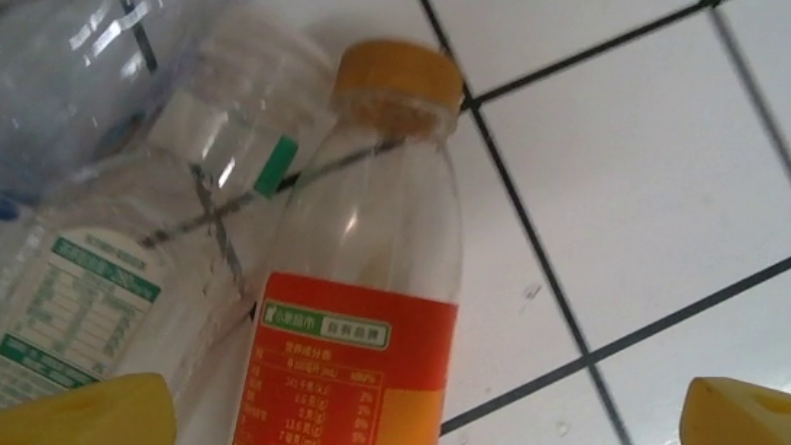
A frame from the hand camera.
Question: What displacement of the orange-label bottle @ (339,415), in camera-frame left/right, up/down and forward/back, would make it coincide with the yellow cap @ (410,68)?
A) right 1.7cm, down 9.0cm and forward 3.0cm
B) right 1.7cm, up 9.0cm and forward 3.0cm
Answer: B

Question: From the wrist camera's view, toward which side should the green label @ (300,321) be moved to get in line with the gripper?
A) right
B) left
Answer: A

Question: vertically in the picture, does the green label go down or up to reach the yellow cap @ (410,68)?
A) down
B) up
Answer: B

